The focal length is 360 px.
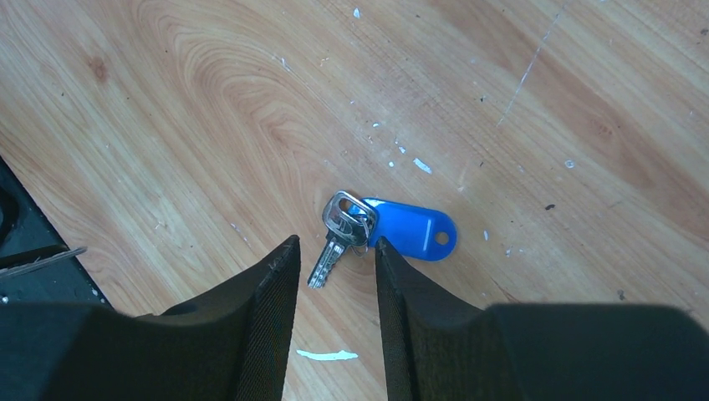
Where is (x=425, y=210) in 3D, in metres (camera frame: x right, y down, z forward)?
(0.031, 0.005, 0.151)

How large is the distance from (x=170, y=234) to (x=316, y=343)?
0.105 metres

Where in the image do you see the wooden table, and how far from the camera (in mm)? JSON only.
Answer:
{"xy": [209, 100], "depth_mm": 185}

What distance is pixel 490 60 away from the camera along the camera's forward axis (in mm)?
136

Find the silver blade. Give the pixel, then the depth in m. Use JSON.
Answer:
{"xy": [322, 266], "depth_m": 0.172}

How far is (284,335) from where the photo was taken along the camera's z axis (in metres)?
0.114

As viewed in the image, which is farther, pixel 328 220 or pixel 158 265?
pixel 158 265

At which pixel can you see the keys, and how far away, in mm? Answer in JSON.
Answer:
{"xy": [349, 228], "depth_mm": 161}

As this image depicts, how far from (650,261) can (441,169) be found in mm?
80

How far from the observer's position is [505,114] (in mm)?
137

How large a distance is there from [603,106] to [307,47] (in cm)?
12.0

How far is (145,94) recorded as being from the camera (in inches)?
7.87

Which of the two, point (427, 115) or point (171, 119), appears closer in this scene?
point (427, 115)

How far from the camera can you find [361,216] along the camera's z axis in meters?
0.159

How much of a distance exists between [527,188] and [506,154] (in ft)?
0.051

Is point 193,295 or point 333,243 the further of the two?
point 193,295

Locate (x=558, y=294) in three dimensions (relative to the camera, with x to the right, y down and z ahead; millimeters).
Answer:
(81, 37, 139)

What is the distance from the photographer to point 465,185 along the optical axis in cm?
14.6

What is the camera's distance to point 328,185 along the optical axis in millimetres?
168

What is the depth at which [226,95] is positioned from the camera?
18.1cm
